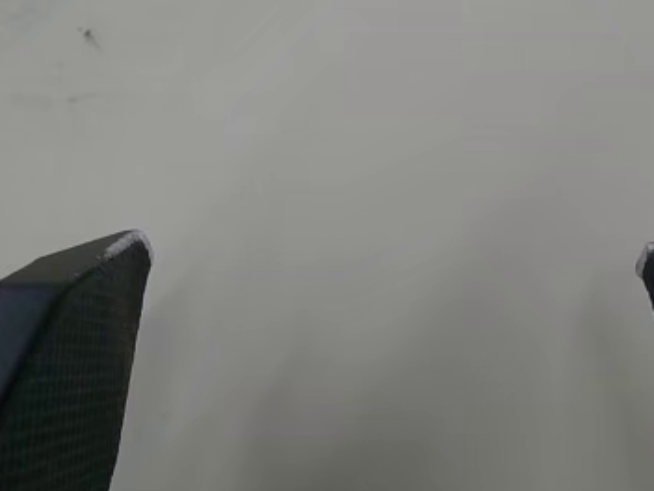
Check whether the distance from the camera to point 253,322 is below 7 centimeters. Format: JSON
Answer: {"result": false}
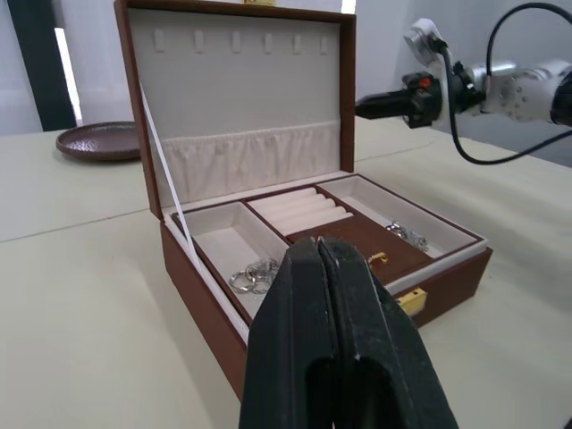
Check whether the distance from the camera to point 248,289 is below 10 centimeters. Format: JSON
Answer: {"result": false}
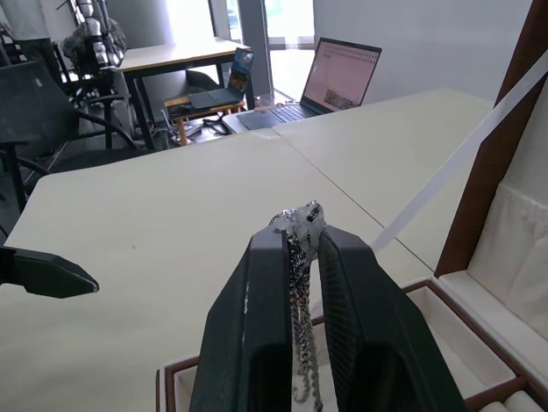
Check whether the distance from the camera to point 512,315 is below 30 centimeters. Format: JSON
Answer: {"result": true}
